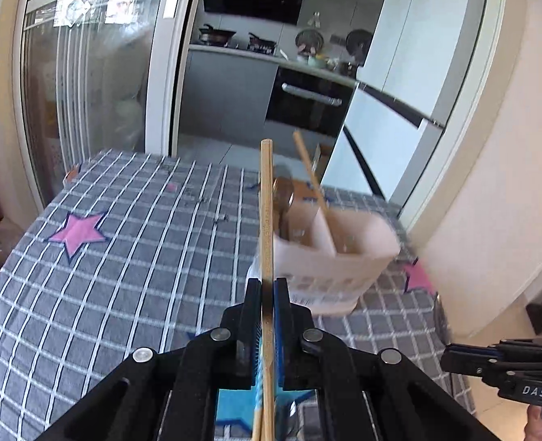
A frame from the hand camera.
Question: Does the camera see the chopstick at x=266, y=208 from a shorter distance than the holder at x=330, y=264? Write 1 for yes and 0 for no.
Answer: 1

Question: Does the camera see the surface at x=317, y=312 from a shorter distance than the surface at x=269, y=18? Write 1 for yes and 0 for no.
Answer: 1

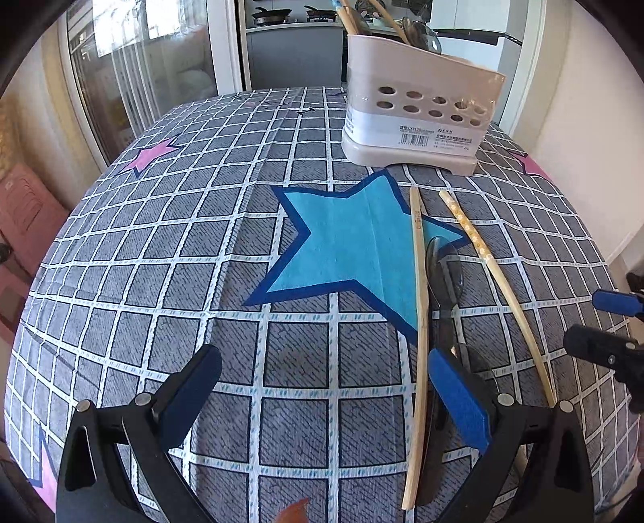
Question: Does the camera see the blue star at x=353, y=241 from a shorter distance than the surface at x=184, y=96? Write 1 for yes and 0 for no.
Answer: 1

